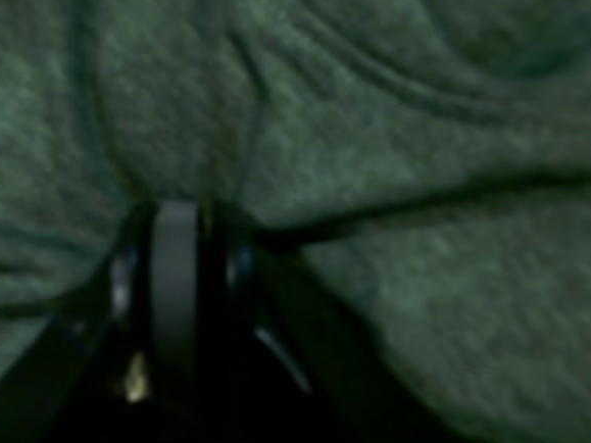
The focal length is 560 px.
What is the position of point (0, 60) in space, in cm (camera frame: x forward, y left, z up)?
(12.6, 6.8, 3.7)

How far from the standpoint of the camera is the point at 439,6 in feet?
0.390

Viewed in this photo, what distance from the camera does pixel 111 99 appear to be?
124 millimetres

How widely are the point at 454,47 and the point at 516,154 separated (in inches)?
0.99

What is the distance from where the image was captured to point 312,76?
0.121m

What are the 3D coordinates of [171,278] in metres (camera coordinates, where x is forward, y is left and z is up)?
(0.093, 0.021, -0.010)

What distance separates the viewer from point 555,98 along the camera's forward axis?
0.111 metres

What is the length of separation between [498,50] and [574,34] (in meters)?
0.013

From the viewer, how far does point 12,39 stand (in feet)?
0.417

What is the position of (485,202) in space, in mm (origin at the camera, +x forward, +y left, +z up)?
(111, -35, 3)

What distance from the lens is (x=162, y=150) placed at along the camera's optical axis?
0.121 m

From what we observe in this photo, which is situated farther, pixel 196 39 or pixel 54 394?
pixel 196 39

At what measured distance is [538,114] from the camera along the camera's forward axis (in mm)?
110

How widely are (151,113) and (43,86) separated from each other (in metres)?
0.027

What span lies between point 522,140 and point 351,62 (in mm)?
35

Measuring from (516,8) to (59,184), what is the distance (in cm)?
10.0

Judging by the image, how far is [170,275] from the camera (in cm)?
9.3

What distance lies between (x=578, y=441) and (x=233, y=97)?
0.092m

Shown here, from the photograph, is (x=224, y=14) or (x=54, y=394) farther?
(x=224, y=14)

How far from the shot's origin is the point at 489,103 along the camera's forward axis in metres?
0.112
